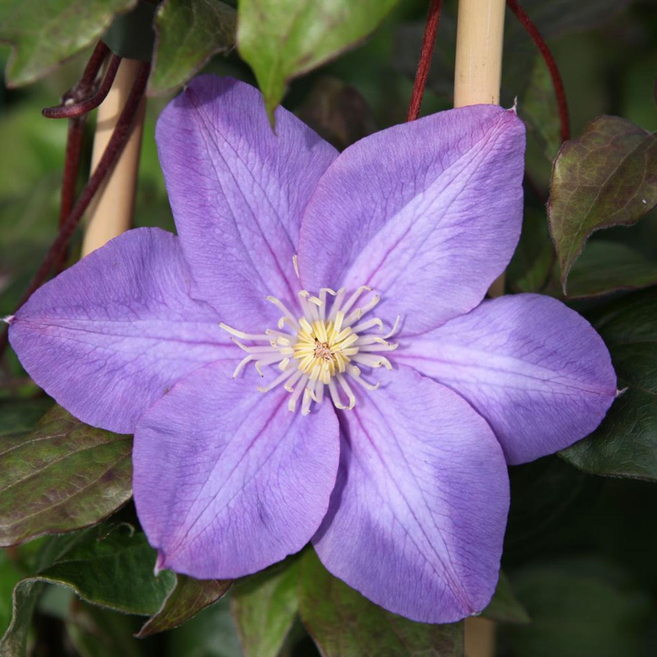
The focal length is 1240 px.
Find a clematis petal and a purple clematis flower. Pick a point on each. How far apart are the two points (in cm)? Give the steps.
Clematis petal: pixel (417, 502), depth: about 28.3 cm
Purple clematis flower: pixel (323, 352), depth: about 29.7 cm
Offset in the image plane: about 4.0 cm
Depth offset = 29.7 - 28.3 = 1.4 cm
Distance = sqrt(offset in the image plane^2 + depth offset^2) = sqrt(4.0^2 + 1.4^2) = 4.2 cm
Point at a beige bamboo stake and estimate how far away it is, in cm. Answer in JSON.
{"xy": [477, 92], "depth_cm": 28.2}
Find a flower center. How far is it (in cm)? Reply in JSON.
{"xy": [319, 347], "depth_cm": 29.8}
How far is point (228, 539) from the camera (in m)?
0.275
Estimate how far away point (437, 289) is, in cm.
28.5
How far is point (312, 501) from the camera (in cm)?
28.2
